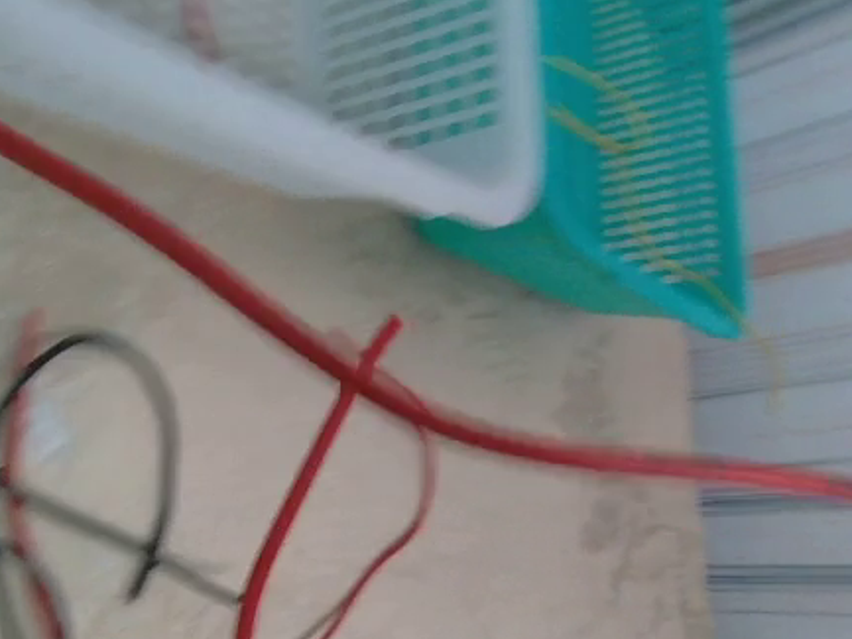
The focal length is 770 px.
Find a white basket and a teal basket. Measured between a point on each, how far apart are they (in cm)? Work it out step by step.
White basket: at (376, 79), depth ≈ 34.0 cm
Teal basket: at (638, 205), depth ≈ 55.6 cm
Gap across the image ≈ 16.7 cm
Depth gap = 55.6 − 34.0 = 21.6 cm
Total distance = √(gap across the image² + depth gap²) = √(16.7² + 21.6²) = 27.3 cm
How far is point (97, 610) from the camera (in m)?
0.261
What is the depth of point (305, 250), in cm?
35.2
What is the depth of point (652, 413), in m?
0.637
